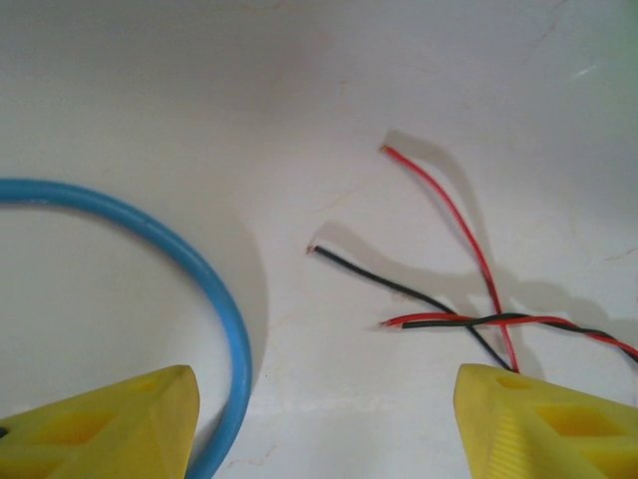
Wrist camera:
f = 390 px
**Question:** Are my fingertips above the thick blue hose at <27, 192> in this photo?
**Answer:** No.

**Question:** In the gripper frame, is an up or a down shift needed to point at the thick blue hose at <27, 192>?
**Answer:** The gripper should go up.

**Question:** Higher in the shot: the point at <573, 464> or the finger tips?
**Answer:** The finger tips are higher in the shot.

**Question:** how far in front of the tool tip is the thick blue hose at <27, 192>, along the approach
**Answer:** I'd say 5.8 cm.

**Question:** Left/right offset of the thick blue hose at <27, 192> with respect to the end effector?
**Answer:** Maybe 10.3 cm to the left.

